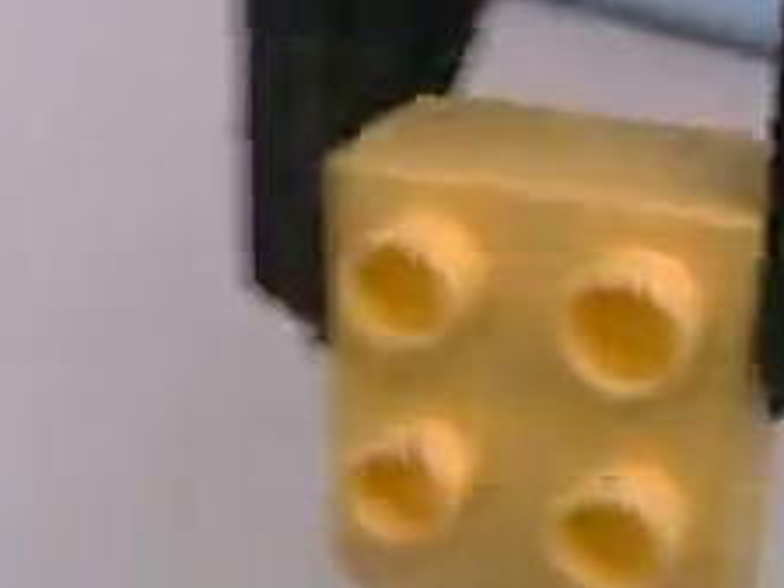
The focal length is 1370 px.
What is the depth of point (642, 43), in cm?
51.8
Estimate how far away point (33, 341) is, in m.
0.389
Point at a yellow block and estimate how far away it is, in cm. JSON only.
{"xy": [516, 414], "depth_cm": 9.5}
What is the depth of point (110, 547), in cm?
34.4
